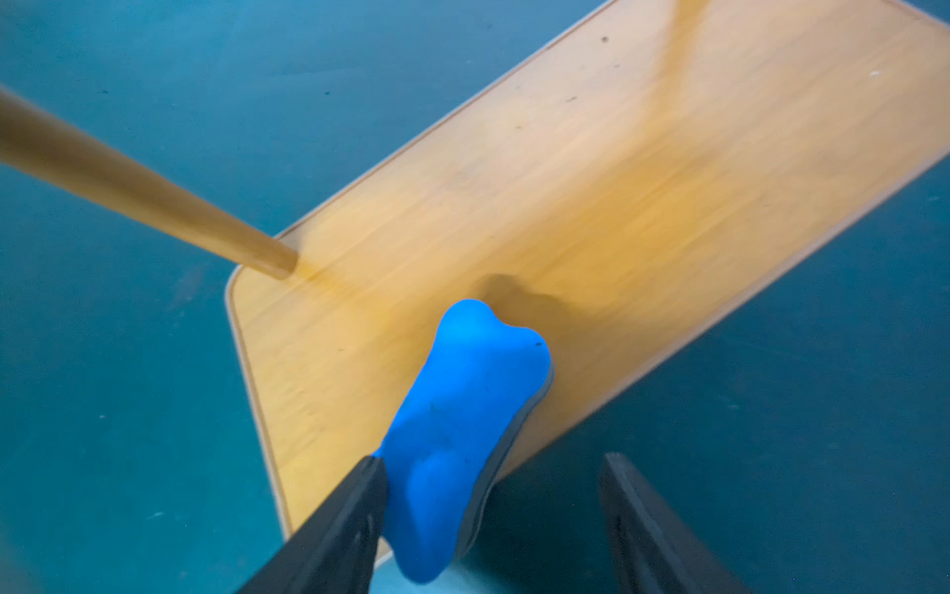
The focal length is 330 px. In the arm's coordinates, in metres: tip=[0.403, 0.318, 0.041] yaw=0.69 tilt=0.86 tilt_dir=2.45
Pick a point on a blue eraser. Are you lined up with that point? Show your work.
Blue eraser: pixel (486, 374)
Going straight down, the gripper lands at: (510, 474)
Gap right in the picture ~ -0.003 m
Gap up in the picture ~ 0.028 m
Picture right, in the arm's axes = (cos(yaw), sin(yaw)) = (cos(0.69), sin(0.69)) = (0.771, 0.637)
Picture up, in the arm's axes = (-sin(yaw), cos(yaw)) = (-0.637, 0.771)
Move = gap right * picture right + gap up * picture up = -0.003 * (0.771, 0.637) + 0.028 * (-0.637, 0.771) = (-0.020, 0.020) m
Target = tip + move = (0.403, 0.318) + (-0.020, 0.020) = (0.383, 0.338) m
Length of the move = sqrt((-0.020)**2 + 0.020**2) = 0.028 m
Lined up (within 0.02 m)? 0.028 >= 0.02, so no
